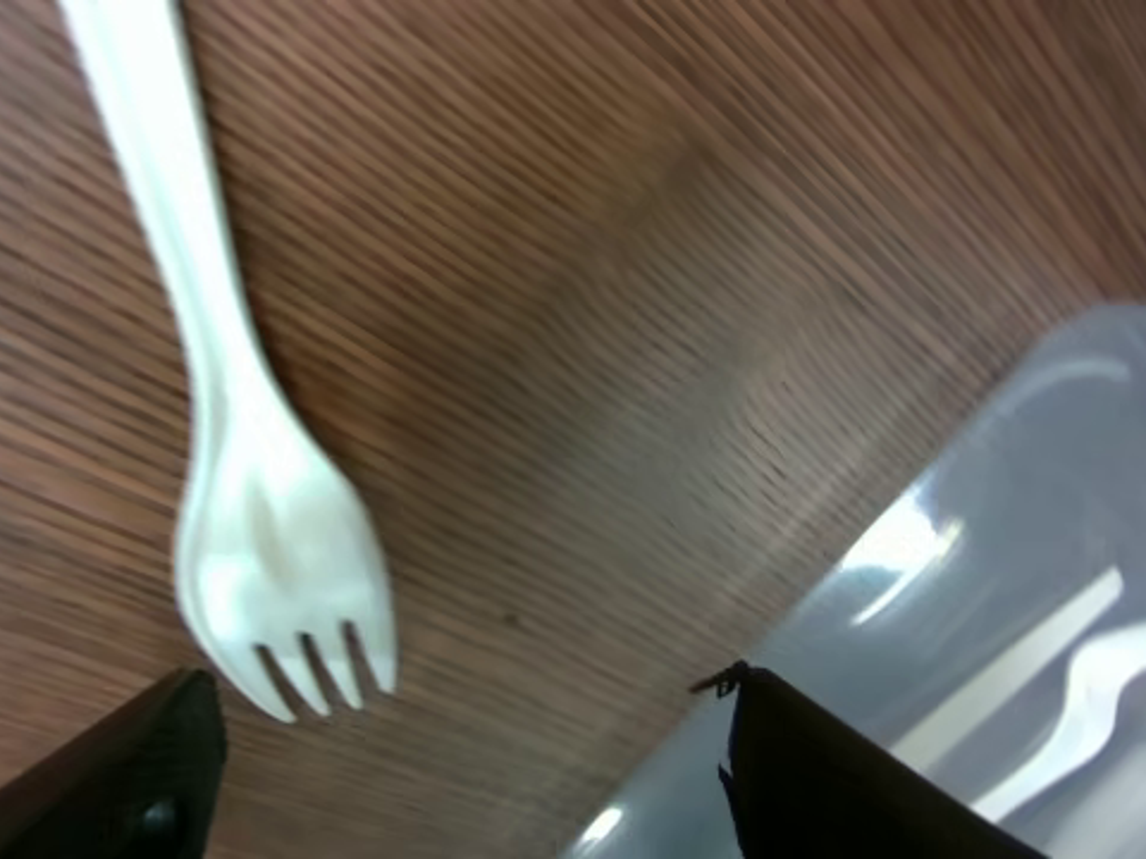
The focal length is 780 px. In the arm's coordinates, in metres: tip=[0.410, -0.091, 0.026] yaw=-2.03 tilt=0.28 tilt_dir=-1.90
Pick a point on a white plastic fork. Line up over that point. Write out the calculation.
White plastic fork: at (275, 547)
Spot straight below the gripper: (415, 545)
Offset right in the picture ≈ -0.022 m
Offset up in the picture ≈ 0.005 m
Picture right, in the arm's axes = (cos(yaw), sin(yaw)) = (cos(-2.03), sin(-2.03)) = (-0.443, -0.896)
Picture up, in the arm's axes = (-sin(yaw), cos(yaw)) = (0.896, -0.443)
Move = offset right * picture right + offset up * picture up = -0.022 * (-0.443, -0.896) + 0.005 * (0.896, -0.443) = (0.014, 0.017) m
New position = tip + move = (0.410, -0.091) + (0.014, 0.017) = (0.424, -0.074) m
Distance to move = sqrt(0.014^2 + 0.017^2) = 0.022 m
Already lined up (within 0.02 m)? 0.022 >= 0.02, so no
